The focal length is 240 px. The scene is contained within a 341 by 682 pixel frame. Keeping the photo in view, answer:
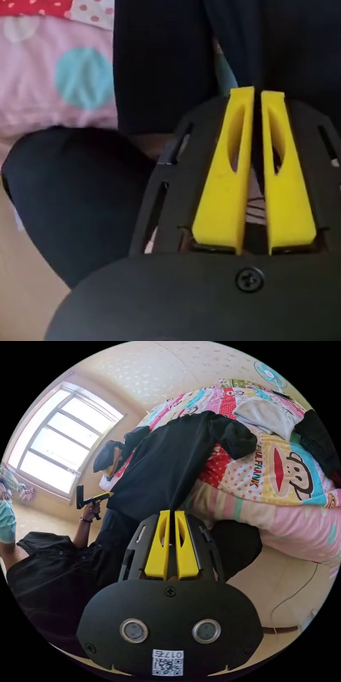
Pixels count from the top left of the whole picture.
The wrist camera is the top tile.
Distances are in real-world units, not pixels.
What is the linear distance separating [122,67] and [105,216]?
0.13 metres

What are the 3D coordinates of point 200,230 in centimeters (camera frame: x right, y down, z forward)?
(0.8, 1.8, 7.3)

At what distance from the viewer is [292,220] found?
6.6cm

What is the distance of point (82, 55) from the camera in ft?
0.71

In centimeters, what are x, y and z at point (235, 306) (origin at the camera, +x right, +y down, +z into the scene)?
(1.2, 3.2, 5.1)

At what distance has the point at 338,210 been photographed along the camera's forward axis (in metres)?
0.06

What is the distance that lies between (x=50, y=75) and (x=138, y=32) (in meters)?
0.10

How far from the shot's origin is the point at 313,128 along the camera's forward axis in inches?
3.25

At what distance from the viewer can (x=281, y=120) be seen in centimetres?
8.9

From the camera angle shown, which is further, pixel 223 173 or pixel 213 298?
pixel 223 173

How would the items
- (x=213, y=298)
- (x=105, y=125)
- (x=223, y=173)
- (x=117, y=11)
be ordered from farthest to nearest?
1. (x=105, y=125)
2. (x=117, y=11)
3. (x=223, y=173)
4. (x=213, y=298)

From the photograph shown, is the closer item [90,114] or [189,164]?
[189,164]

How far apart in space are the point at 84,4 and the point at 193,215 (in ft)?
0.80

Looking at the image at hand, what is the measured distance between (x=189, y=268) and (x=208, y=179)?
0.106ft

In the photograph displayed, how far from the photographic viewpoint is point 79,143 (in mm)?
245

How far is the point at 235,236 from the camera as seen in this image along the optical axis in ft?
0.22

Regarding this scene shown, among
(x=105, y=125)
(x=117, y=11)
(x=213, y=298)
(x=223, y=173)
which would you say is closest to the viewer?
(x=213, y=298)

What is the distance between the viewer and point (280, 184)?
0.242 feet

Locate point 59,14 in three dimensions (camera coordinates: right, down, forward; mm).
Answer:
(-128, -143, 204)

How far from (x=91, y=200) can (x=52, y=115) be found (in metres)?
0.10

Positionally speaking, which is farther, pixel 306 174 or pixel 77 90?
pixel 77 90

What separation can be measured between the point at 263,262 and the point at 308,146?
0.05 m

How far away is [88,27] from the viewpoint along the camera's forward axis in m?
0.21
